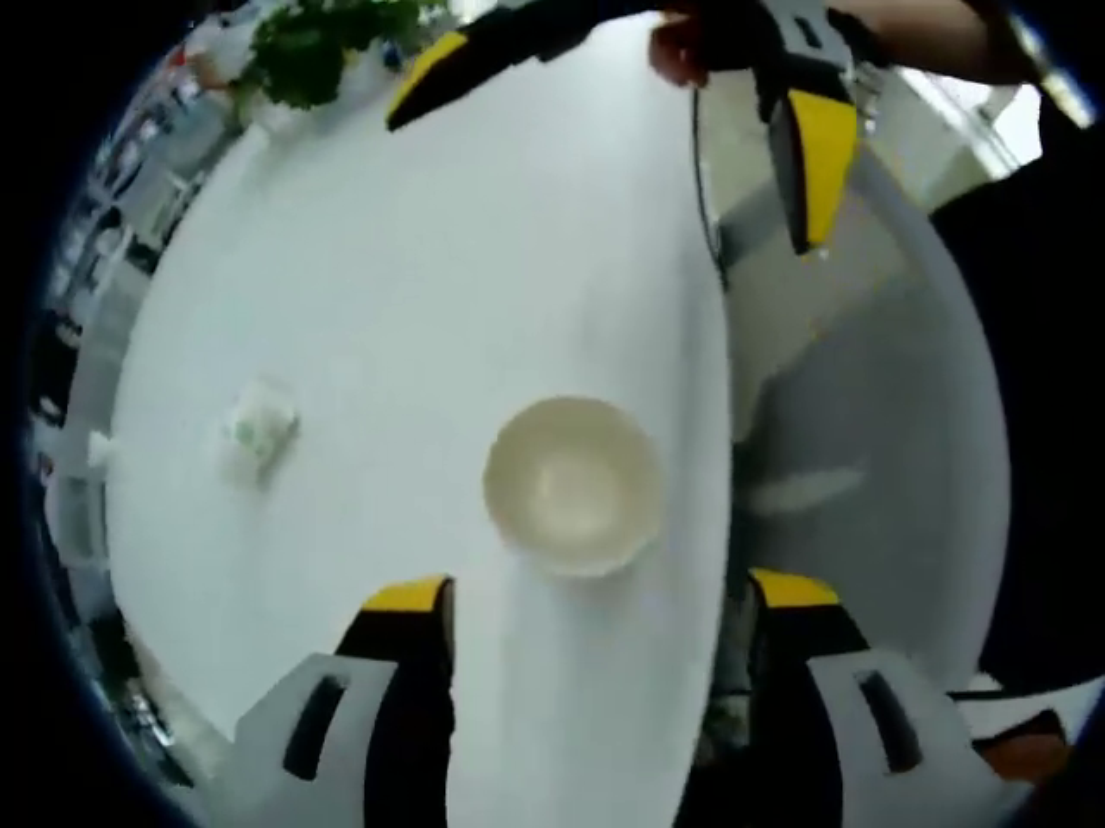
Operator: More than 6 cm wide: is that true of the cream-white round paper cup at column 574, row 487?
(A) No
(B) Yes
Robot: B
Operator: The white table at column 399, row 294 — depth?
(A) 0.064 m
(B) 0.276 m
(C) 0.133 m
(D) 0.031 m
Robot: B
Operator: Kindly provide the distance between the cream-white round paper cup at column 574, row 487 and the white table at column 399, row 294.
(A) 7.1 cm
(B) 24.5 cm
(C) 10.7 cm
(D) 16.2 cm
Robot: B
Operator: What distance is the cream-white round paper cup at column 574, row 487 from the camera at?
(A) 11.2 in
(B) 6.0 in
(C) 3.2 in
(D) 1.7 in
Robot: B
